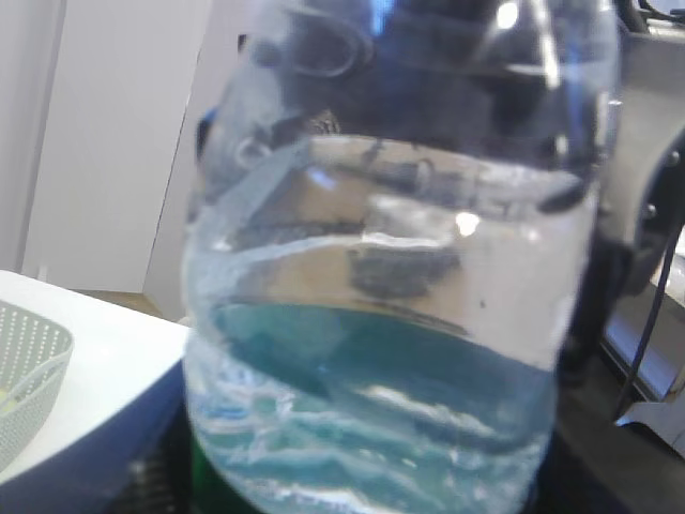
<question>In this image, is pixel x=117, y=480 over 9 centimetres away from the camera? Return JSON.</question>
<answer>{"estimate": false}</answer>
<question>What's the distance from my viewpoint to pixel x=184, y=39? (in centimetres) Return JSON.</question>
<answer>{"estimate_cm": 175.9}</answer>
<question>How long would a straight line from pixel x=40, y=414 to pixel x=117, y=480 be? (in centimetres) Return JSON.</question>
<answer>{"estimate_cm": 44.6}</answer>
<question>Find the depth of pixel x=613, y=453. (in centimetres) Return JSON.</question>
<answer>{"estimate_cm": 7.5}</answer>
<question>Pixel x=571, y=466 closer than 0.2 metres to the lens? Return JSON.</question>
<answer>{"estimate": true}</answer>
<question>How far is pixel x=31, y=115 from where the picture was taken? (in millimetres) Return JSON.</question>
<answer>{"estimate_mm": 1587}</answer>
